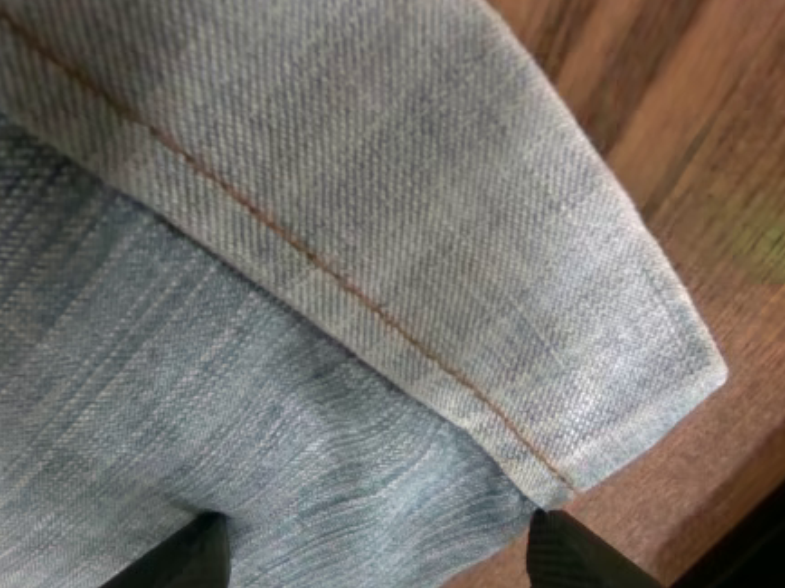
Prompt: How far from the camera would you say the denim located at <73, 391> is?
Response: 69 millimeters, roughly.

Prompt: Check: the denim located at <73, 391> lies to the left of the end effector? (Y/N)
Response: Y

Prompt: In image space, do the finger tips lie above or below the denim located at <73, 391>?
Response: The finger tips appear below the denim located at <73, 391> in the photo.

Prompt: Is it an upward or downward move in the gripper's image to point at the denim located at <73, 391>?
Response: Should be up.

